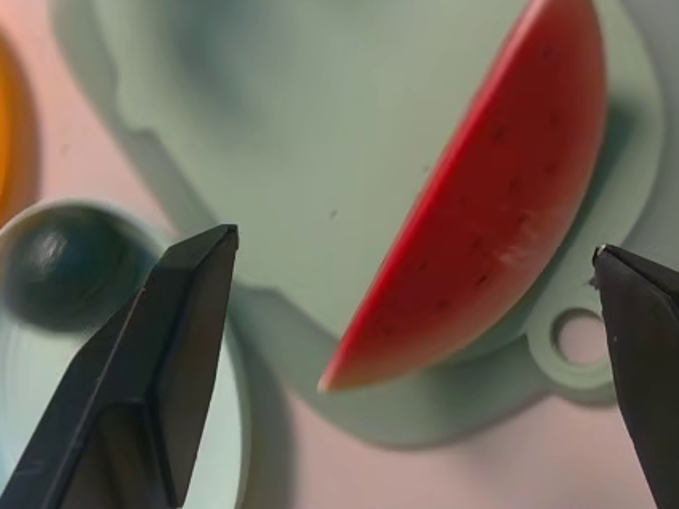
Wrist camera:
<question>I need the watermelon at the dark green avocado. Do I move it left or right in the picture?
[A] right
[B] left</question>
<answer>B</answer>
<question>If the robot picked up the dark green avocado and set it down at the watermelon, would the object move farther from the camera or closer to the camera?
[A] farther
[B] closer</question>
<answer>B</answer>
